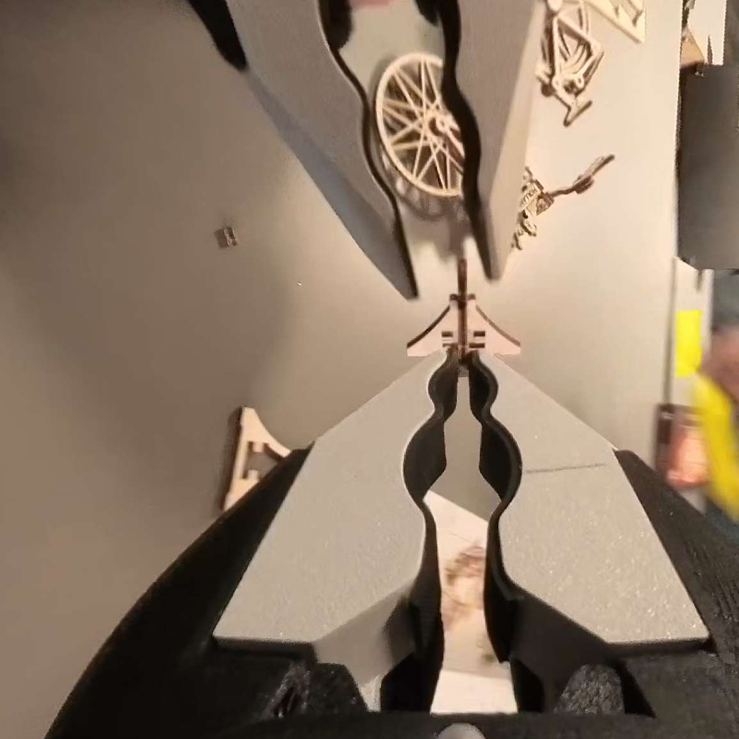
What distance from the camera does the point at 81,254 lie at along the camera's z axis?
18.0cm

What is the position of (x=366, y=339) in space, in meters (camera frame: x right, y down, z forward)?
(0.002, -0.014, 0.252)

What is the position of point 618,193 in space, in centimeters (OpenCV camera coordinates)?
(22.4, -15.7, 43.3)

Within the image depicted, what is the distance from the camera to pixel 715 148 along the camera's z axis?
59.4 cm

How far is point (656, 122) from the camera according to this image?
491 millimetres

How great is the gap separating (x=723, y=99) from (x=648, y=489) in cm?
74.2

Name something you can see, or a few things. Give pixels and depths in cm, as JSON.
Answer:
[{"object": "spoked wooden wheel", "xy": [423, 132], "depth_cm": 26.0}, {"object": "grey table", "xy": [85, 185], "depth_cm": 18.1}]

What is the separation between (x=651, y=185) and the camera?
0.488 m

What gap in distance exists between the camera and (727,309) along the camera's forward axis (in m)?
3.191

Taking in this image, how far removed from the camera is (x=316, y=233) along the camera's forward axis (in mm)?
234

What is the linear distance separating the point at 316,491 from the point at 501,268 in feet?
0.273

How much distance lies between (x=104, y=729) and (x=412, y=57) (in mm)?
279

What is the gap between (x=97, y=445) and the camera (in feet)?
0.598

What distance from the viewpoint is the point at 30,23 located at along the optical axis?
0.173 metres
